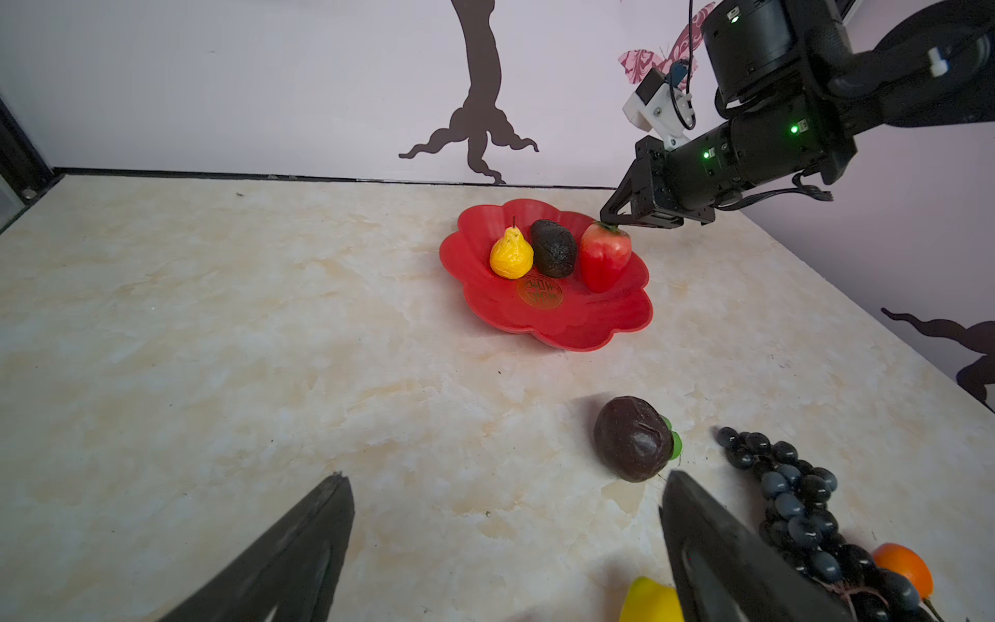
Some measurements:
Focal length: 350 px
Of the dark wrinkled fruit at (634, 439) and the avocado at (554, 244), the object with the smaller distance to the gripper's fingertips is the dark wrinkled fruit.
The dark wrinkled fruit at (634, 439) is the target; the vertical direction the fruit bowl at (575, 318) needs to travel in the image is down.
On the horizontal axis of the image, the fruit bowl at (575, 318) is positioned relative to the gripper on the right.
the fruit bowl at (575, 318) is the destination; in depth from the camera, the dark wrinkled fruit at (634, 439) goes farther
